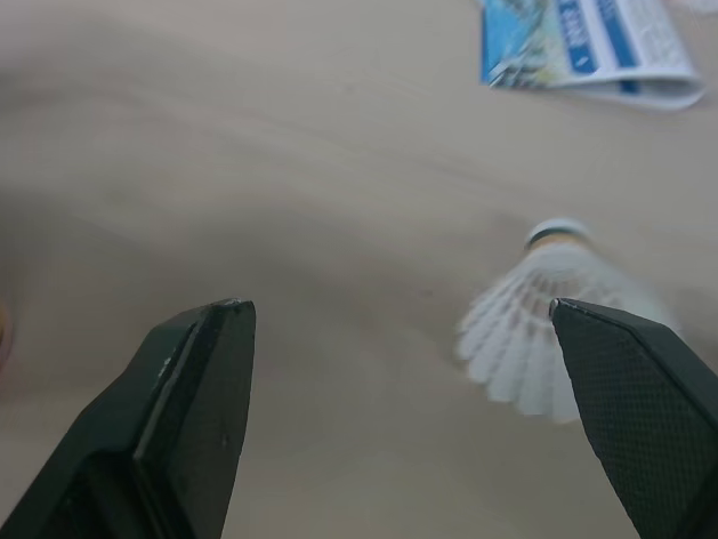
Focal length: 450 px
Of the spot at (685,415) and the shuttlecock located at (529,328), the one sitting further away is the shuttlecock located at (529,328).
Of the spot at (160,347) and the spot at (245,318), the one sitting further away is the spot at (245,318).
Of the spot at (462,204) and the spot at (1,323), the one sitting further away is the spot at (462,204).
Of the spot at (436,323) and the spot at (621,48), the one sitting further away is the spot at (621,48).
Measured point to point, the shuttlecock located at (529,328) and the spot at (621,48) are 24 cm apart.
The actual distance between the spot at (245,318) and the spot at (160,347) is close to 3 cm.
